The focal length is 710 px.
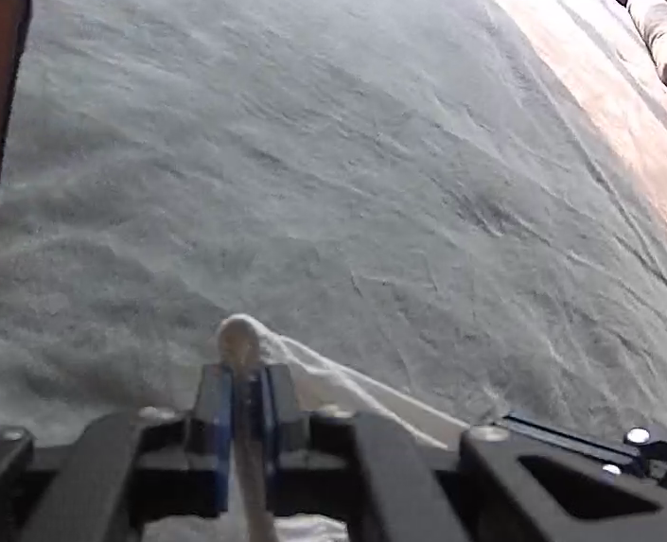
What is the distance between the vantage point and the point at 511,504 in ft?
0.274

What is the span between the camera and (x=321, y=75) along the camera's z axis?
1.405 feet

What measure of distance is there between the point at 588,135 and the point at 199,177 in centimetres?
47.4

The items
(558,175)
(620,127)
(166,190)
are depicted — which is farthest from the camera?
(620,127)

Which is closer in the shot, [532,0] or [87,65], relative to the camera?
[87,65]

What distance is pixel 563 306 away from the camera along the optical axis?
0.400m

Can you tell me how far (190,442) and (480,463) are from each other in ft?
0.147

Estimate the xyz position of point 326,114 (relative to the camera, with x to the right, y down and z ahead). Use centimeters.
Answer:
(-0.3, -8.9, 39.8)

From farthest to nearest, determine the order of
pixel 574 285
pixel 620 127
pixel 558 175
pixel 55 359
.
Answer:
1. pixel 620 127
2. pixel 558 175
3. pixel 574 285
4. pixel 55 359

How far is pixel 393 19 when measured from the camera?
1.873ft

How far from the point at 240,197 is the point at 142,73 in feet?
0.276

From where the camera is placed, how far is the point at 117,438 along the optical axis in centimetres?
9.5

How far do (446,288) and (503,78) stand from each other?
0.348m

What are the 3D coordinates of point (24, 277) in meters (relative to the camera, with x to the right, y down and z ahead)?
(-0.101, 0.003, 0.218)

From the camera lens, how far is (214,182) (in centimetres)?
30.2

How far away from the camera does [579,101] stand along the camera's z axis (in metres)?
0.713

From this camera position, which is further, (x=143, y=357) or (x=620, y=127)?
(x=620, y=127)

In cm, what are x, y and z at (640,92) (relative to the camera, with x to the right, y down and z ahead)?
(45.1, -24.6, 93.3)

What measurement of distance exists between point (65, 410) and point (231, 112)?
0.193m

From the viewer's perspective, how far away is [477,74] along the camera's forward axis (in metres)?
0.586

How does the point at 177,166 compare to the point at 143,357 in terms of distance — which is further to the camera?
the point at 177,166

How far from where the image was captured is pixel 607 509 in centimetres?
8.4

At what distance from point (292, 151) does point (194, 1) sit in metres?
0.132
